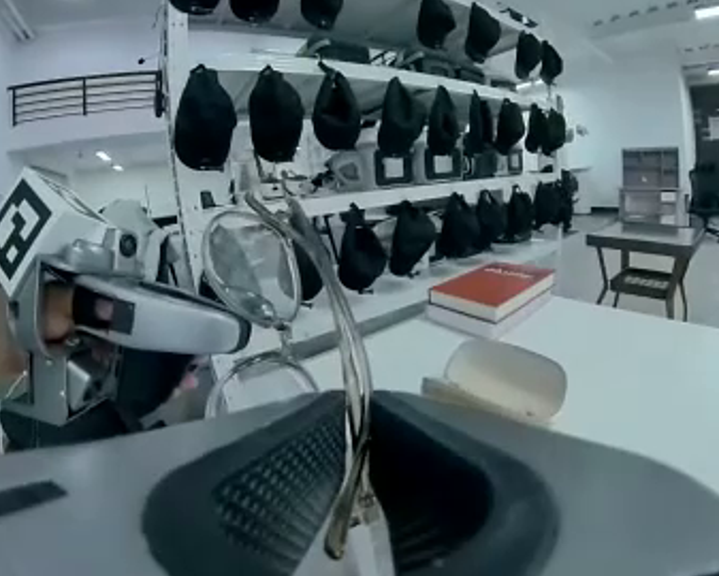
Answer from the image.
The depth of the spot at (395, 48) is 1.4 m.
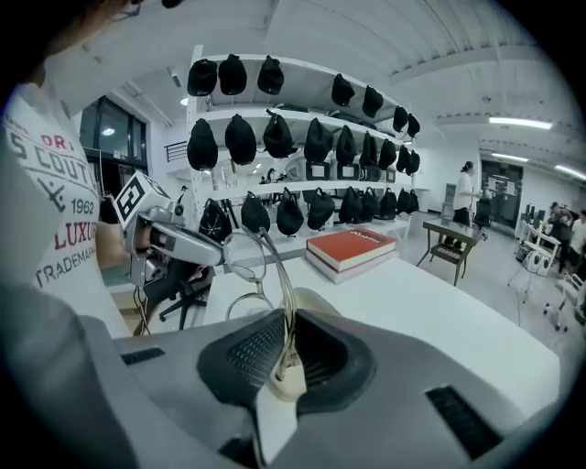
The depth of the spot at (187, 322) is 0.9 m.
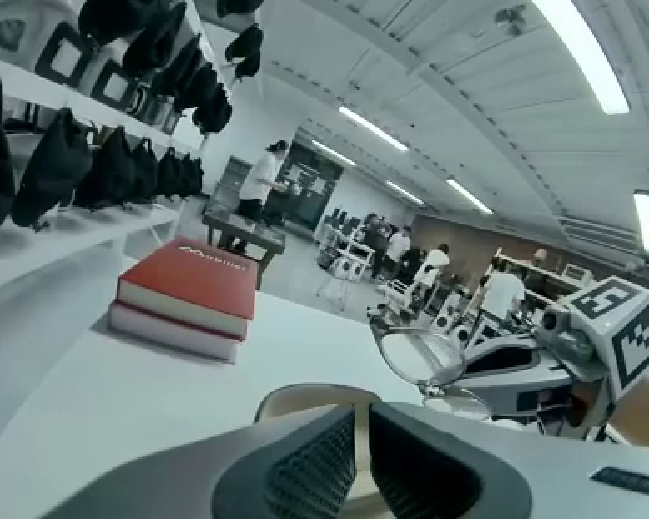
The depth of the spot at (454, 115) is 2.7 m.
